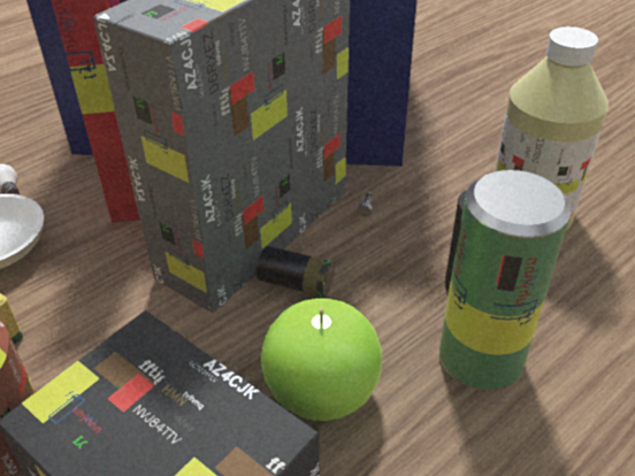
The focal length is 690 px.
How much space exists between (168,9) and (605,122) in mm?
451

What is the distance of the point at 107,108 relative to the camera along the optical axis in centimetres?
48.1

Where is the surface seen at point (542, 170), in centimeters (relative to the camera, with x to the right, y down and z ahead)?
(15.9, -4.8, 49.0)

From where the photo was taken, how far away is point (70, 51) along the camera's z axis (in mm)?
449

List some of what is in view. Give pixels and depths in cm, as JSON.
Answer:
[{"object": "bulb", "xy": [2, 179], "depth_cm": 56.2}, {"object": "bottle", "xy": [556, 116], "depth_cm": 46.2}]

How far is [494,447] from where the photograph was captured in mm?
398

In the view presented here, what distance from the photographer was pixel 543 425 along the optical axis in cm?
40.9

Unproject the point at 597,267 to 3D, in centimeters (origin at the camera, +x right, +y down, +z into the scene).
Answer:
(20.4, 2.1, 50.8)

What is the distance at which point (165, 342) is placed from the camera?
0.388 metres

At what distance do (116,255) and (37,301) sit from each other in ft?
0.218

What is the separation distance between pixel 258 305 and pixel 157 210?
9.8cm

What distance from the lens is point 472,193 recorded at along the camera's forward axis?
1.179 feet

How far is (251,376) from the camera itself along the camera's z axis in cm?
43.6

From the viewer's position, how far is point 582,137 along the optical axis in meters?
0.471
